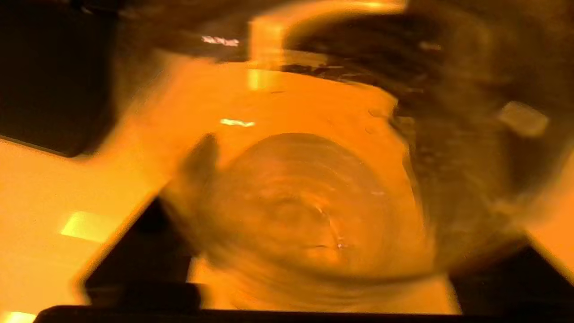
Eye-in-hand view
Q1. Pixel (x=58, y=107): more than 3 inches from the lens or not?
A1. yes

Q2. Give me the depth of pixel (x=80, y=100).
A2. 7 inches

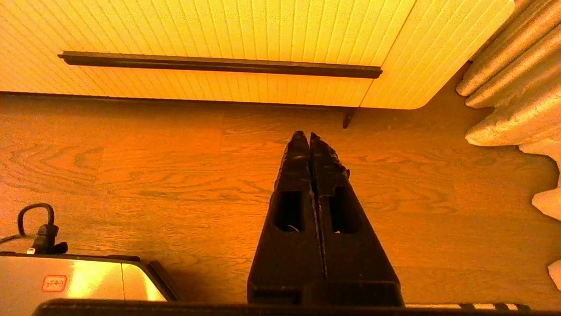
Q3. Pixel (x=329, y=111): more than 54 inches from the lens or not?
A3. no

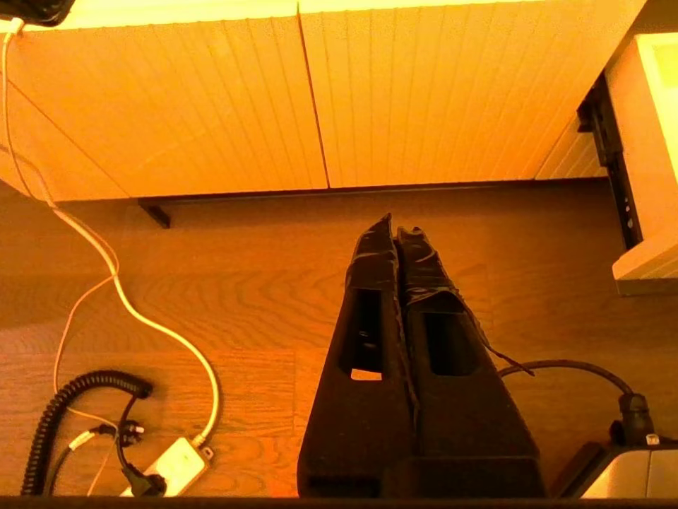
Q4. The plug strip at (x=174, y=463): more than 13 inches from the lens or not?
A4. yes

